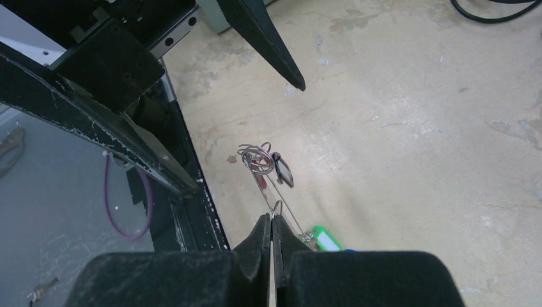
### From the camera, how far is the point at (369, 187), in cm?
Approximately 35.0 centimeters.

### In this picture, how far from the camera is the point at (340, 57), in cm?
Approximately 42.0 centimeters.

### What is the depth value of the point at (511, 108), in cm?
Approximately 32.5 centimeters.

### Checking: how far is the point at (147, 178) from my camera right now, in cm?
Approximately 45.9 centimeters.

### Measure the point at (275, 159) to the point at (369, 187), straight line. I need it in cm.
Approximately 19.5 centimeters.

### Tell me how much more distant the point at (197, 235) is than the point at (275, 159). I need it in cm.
Approximately 20.3 centimeters.

